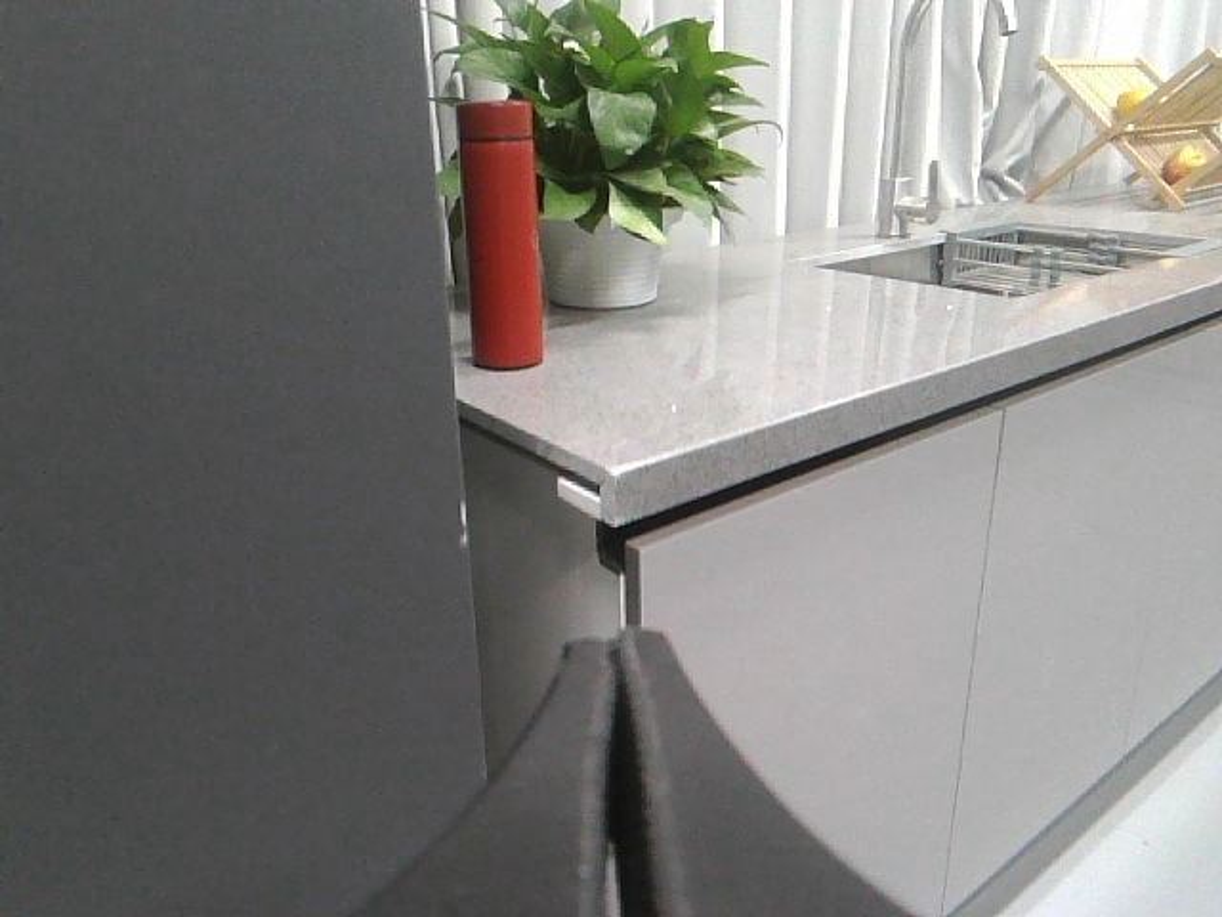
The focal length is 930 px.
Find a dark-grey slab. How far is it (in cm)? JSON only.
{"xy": [212, 461], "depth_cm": 36.9}
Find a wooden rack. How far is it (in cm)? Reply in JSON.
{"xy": [1146, 106], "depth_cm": 171.5}
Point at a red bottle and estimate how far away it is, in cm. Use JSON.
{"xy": [501, 234], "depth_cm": 82.2}
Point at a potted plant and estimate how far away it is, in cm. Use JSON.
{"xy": [602, 134], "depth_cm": 93.6}
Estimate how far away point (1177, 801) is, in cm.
149.2
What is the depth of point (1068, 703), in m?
1.252
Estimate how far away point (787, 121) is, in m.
1.515
